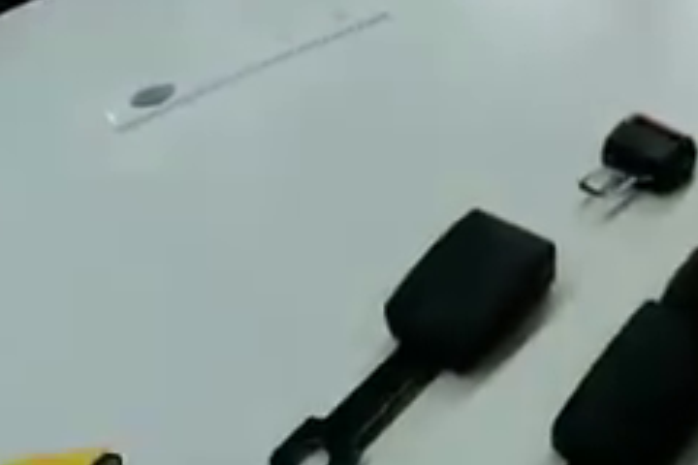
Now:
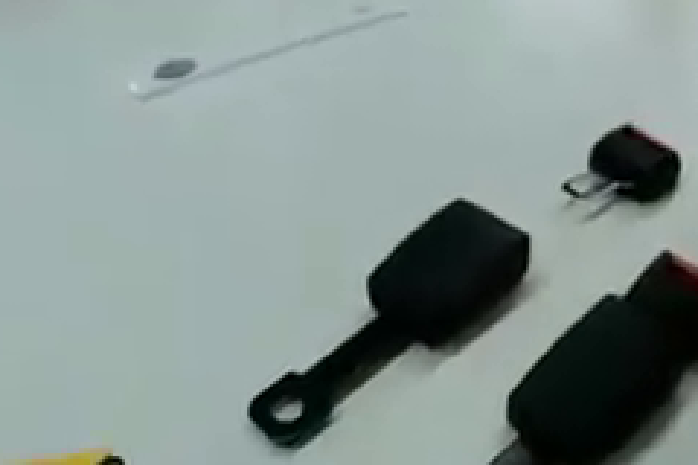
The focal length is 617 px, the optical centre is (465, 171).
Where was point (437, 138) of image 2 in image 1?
[438, 145]
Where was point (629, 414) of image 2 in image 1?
[682, 428]
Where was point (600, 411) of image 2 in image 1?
[652, 429]
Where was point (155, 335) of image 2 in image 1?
[159, 389]
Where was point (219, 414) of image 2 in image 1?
out of view
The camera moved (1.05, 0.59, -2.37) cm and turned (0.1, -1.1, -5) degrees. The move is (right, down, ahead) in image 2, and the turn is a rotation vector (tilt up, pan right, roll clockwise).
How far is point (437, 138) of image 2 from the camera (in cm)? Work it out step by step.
Match in image 1: (438, 145)
Lens distortion: small
With the camera's turn undone = (438, 145) rotated by (-0.1, 1.1, 5) degrees = (452, 144)
Parallax in x = 452 − 437 = 15 px
Pixels from centre = 452 − 465 = -13 px
Depth = (focal length × move right − pixels from centre × move ahead) / parallax = (617 × 1.05 − (-13) × (-2.37)) / 15 = (647.85 − 30.81) / 15 = 617.04 / 15 = 41.1 cm
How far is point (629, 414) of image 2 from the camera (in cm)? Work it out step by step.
Match in image 1: (682, 428)
Lens distortion: too large to triangulate
Depth ≈ 23.0 cm
